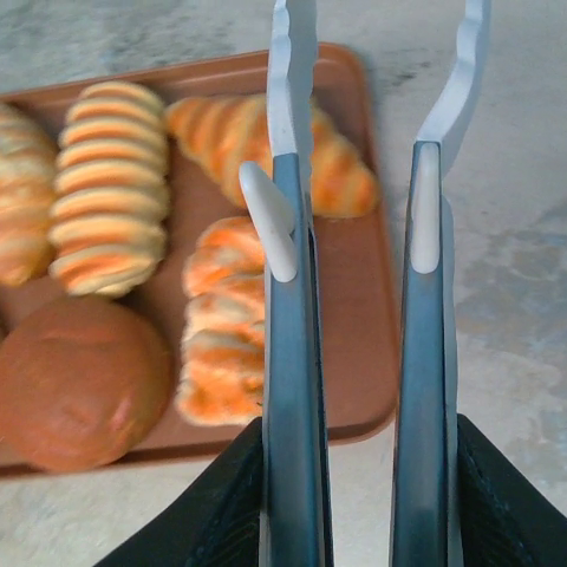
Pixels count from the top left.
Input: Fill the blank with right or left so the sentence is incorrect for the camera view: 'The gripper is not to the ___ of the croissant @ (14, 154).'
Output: Right.
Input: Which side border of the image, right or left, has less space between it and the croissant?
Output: Left.
